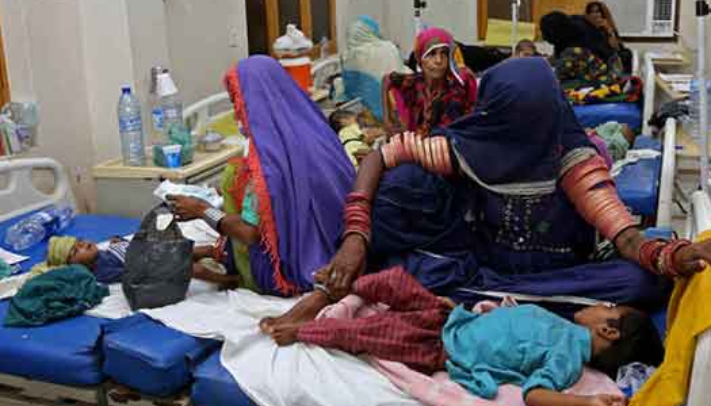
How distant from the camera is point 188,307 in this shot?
2268mm

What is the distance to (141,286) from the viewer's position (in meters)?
2.27

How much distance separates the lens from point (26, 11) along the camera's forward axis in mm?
3202

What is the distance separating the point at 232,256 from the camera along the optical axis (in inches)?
99.7

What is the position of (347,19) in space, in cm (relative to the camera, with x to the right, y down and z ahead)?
(-7, -153, 615)

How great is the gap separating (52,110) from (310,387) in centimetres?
215

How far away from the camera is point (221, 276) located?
8.35 ft

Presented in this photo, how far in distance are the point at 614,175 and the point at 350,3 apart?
11.7 feet

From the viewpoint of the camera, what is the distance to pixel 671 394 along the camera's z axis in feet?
4.94

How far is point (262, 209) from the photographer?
2319 mm

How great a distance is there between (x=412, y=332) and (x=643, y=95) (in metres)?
3.54

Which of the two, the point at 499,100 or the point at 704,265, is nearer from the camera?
the point at 704,265

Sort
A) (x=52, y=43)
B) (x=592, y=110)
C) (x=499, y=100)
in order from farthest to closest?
(x=592, y=110), (x=52, y=43), (x=499, y=100)

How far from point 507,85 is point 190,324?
1.15m

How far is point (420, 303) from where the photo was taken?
6.80 ft

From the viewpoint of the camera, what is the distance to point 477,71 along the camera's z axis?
6.14 meters

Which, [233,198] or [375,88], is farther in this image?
[375,88]

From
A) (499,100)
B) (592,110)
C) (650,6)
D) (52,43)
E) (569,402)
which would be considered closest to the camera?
(569,402)

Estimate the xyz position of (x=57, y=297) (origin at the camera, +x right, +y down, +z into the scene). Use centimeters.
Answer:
(-88, 28, 227)

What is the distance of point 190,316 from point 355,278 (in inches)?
19.4

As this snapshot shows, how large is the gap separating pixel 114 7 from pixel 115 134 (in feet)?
1.91

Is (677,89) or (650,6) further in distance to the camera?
(650,6)

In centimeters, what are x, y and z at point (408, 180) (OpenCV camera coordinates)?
(17, -7, 235)
